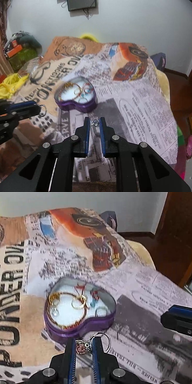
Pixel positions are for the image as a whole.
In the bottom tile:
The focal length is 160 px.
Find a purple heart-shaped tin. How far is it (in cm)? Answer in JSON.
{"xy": [81, 308], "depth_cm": 22.3}
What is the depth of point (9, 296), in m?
0.238
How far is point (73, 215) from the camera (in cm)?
61.6
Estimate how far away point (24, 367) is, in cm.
17.1
